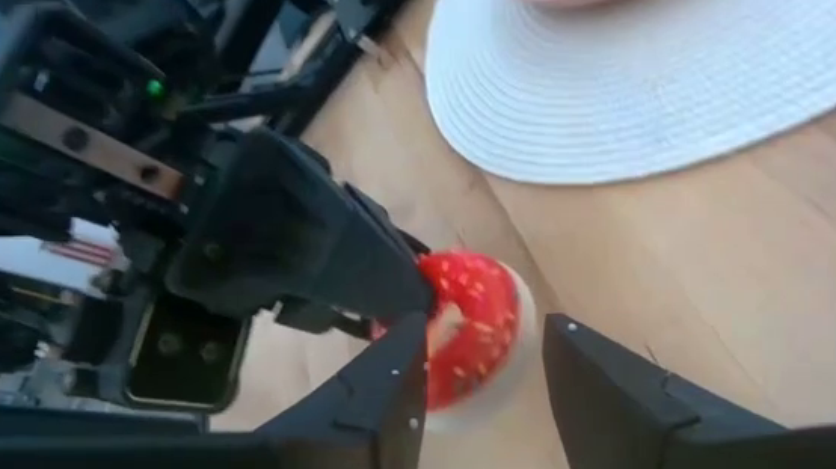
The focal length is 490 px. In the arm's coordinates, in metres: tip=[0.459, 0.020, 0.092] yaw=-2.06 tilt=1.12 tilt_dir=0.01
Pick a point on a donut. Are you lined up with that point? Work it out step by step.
Donut: at (473, 335)
Spot straight below the gripper: (676, 412)
Error right in the picture ≈ -0.014 m
Error up in the picture ≈ 0.007 m
Picture right, in the arm's axes = (cos(yaw), sin(yaw)) = (cos(-2.06), sin(-2.06)) = (-0.470, -0.883)
Picture up, in the arm's axes = (-sin(yaw), cos(yaw)) = (0.883, -0.470)
Move = error right × picture right + error up × picture up = -0.014 × (-0.470, -0.883) + 0.007 × (0.883, -0.470) = (0.013, 0.009) m
New position = tip + move = (0.459, 0.020) + (0.013, 0.009) = (0.472, 0.029) m
Length of the move = √(0.013² + 0.009²) = 0.016 m
Lined up (within 0.02 m)? 0.016 < 0.02, so yes
